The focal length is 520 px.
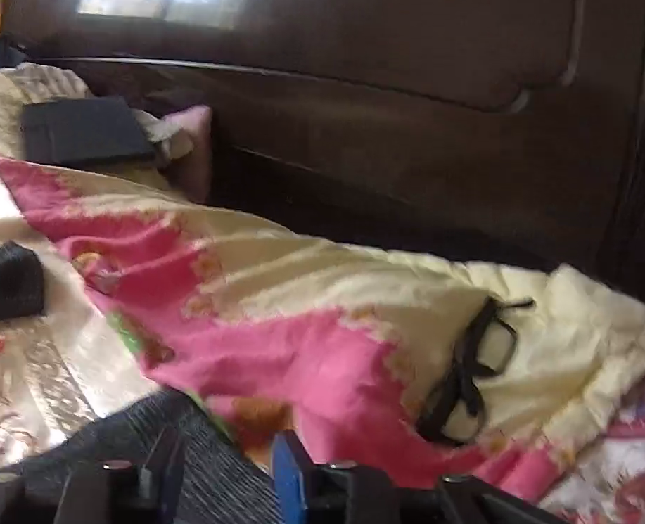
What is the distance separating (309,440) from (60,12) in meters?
1.11

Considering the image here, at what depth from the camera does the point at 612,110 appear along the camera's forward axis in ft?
1.29

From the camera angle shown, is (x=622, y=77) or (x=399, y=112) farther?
(x=399, y=112)

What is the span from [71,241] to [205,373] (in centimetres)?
23.6

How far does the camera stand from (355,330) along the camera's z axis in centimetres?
33.1

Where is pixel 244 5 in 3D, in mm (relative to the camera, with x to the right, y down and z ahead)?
(-88, -339, 625)

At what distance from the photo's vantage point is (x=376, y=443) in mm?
248

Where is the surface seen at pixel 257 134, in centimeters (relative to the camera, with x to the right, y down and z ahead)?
(-8.0, -16.5, 66.3)

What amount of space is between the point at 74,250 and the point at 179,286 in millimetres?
121

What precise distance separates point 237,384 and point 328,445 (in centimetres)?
9.5

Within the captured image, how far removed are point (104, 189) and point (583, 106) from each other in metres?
0.49

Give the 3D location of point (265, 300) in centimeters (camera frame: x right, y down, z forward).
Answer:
(-4.4, 3.0, 40.1)

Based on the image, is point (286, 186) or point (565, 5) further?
point (286, 186)

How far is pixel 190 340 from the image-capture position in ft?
1.16

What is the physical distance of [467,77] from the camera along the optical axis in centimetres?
47.2

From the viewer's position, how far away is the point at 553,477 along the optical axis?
0.840ft

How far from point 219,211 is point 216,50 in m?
0.31

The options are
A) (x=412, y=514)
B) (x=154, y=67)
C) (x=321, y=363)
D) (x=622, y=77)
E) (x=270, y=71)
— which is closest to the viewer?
(x=412, y=514)

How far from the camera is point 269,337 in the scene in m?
0.34

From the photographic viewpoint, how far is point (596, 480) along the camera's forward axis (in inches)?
9.80

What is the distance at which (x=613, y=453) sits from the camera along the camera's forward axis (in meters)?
0.26

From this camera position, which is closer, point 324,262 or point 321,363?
point 321,363

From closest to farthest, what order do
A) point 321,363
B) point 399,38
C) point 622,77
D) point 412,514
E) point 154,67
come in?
point 412,514 < point 321,363 < point 622,77 < point 399,38 < point 154,67
